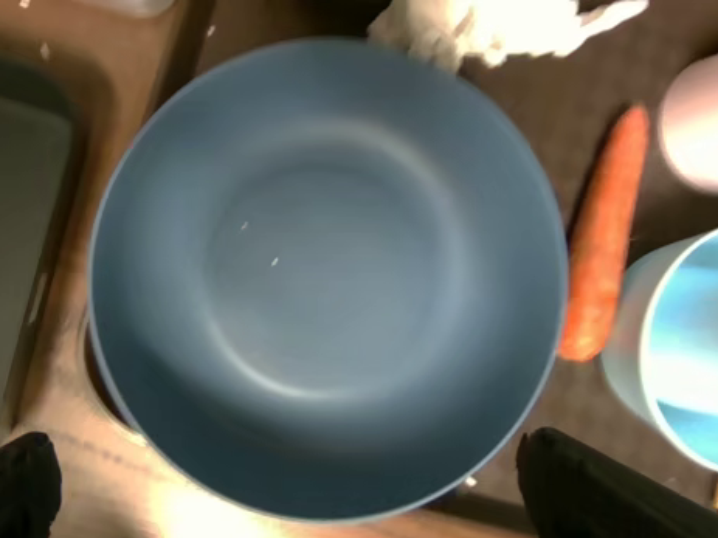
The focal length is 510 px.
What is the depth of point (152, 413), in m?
0.215
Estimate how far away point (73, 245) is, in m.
0.245
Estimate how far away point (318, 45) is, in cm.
20.6
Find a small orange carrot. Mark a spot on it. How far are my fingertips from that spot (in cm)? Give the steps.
Where the fingertips would meet: at (280, 458), depth ≈ 9.5 cm
Small orange carrot: at (600, 239), depth ≈ 24.7 cm
Forward = object depth − fingertip depth = 24.7 − 9.5 = 15.2 cm
Right of the fingertips ≈ 15.6 cm
Down from the fingertips ≈ -5.4 cm
Straight-line distance = √(forward² + right² + down²) = √(15.2² + 15.6² + (-5.4)²) = 22.4 cm
